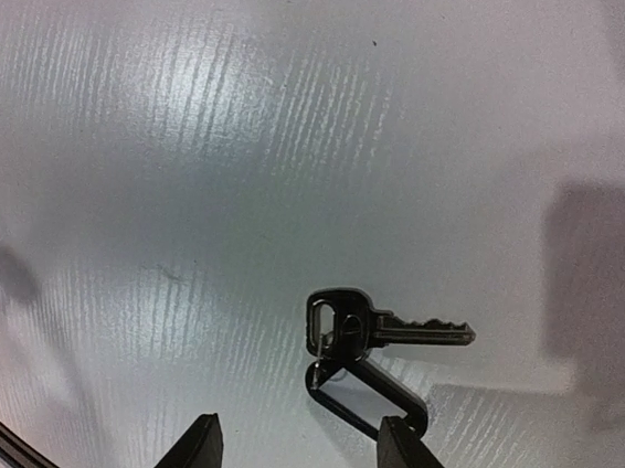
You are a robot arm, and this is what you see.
For this image, determine the depth of the oblong dark clip located at (368, 391). Answer in cm.
The depth is 11.6 cm.
For this image, determine the depth of the small dark key located at (390, 327). Answer in cm.
The depth is 11.0 cm.
For this image, determine the depth of the spot at (348, 305). Answer in cm.
The depth is 11.1 cm.
For this image, determine the depth of the spot at (602, 235). Answer in cm.
The depth is 9.1 cm.
For this image, determine the depth of the spot at (538, 85). Answer in cm.
The depth is 8.8 cm.
For this image, determine the depth of the spot at (476, 277). Answer in cm.
The depth is 10.2 cm.
What is the distance between the small dark key located at (390, 327) and the oblong dark clip located at (368, 391), measured point to point? Answer in cm.
I get 2.5 cm.
